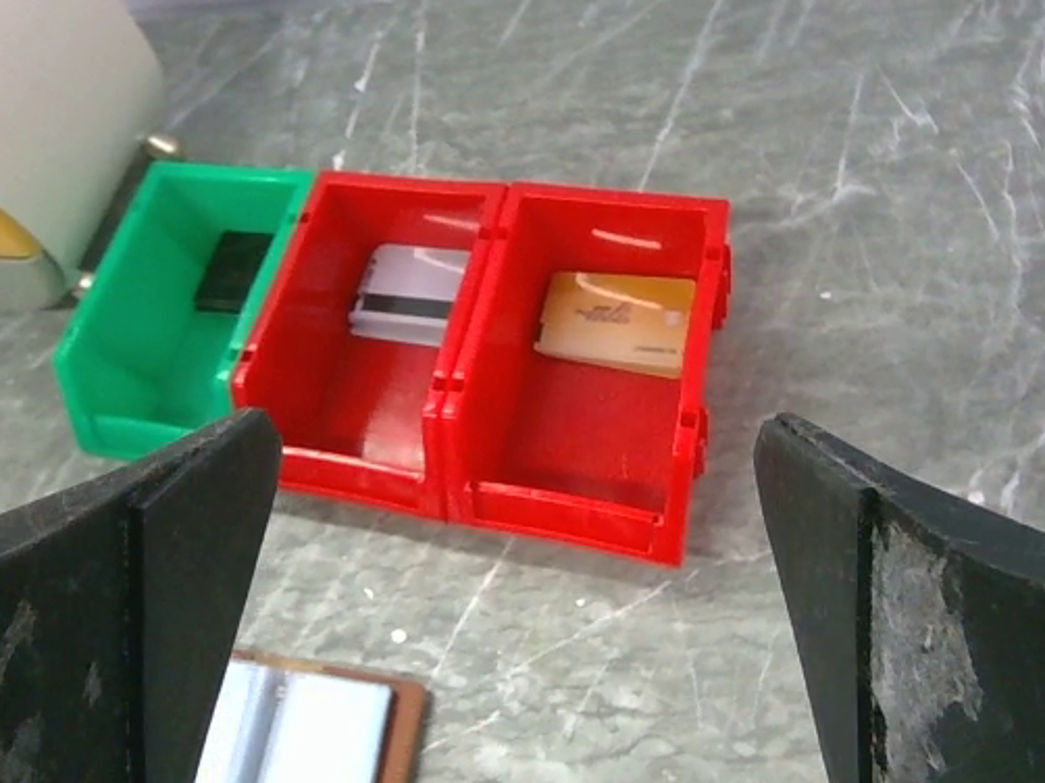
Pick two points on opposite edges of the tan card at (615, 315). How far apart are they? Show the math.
Actual size: about 5.8 cm
Edges: (606, 368), (622, 275)
Size in pixels = sqrt((622 - 606)^2 + (368 - 275)^2) = 94 px
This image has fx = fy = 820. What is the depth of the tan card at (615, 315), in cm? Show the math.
Depth = focal length * actual size / size in pixels = 820 * 5.8 / 94 = 50.6 cm
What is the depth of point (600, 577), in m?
0.422
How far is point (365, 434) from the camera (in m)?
0.483
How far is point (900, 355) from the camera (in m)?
0.444
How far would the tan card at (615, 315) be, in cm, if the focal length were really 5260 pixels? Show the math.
Depth = focal length * actual size / size in pixels = 5260 * 5.8 / 94 = 324.6 cm
